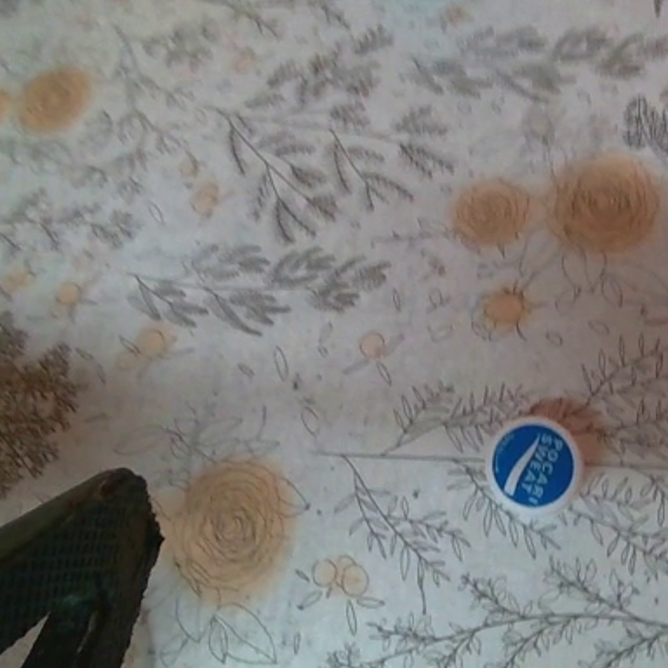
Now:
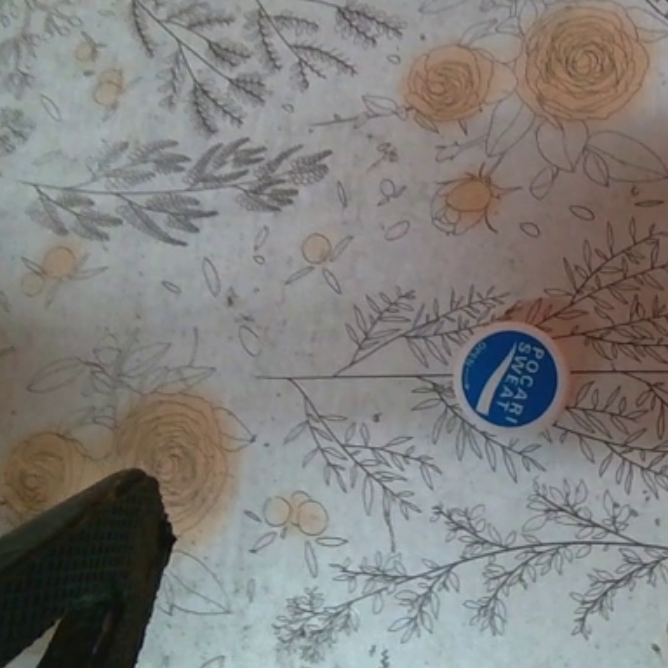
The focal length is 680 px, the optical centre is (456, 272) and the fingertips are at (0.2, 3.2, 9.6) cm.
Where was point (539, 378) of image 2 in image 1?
[558, 466]
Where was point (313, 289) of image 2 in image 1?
[368, 379]
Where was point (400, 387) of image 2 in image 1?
[438, 468]
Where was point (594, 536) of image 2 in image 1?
[600, 611]
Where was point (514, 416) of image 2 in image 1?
[535, 498]
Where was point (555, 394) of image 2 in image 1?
[571, 481]
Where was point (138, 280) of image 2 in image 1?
[218, 362]
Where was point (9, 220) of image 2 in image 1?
[112, 304]
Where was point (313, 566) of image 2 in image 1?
[353, 624]
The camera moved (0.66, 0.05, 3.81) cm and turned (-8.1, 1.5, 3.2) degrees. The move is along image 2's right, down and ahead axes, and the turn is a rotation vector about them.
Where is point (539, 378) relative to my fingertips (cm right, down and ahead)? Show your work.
Match in image 1: (558, 466)
Lens distortion: small
Without the rotation = (558, 466) rotated by (8.1, -1.5, -3.2) degrees = (545, 360)
Disparity in y = 360 - 378 = -18 px
Pixels from centre = 360 - 272 = 88 px
Depth = (focal length · move down - pixels from centre · move ahead) / disparity = (680 · 0.05 - 88 · 3.81) / (-18) = (34 - 335.28) / (-18) = -301.28 / (-18) = 16.7 cm
Right of the camera = (x - centre x) · depth / focal length = (539 - 456) · 16.7 / 680 = 2.0 cm
Down from the camera = (y - centre y) · depth / focal length = (378 - 272) · 16.7 / 680 = 2.6 cm
From the fingertips = (right, down, depth) - fingertips = (2.0, 2.6, 16.7) - (0.2, 3.2, 9.6) = (1.8, -0.6, 7.1) cm
Between the fingers? no
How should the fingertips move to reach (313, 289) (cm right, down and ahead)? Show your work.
Match in image 1: (368, 379)
Lens distortion: small
Without the rotation = (368, 379) rotated by (8.1, -1.5, -3.2) degrees = (354, 287)
Disparity in x = 354 - 313 = 41 px
Pixels from centre = 354 - 456 = -102 px
Depth = (focal length · move right - pixels from centre · move ahead) / disparity = (680 · 0.66 - (-102) · 3.81) / 41 = (448.8 - (-388.62)) / 41 = 837.42 / 41 = 20.4 cm
Right of the camera = (x - centre x) · depth / focal length = (313 - 456) · 20.4 / 680 = -4.3 cm
Down from the camera = (y - centre y) · depth / focal length = (289 - 272) · 20.4 / 680 = 0.5 cm
From the fingertips = (right, down, depth) - fingertips = (-4.3, 0.5, 20.4) - (0.2, 3.2, 9.6) = (-4.5, -2.7, 10.8) cm
Between the fingers? no
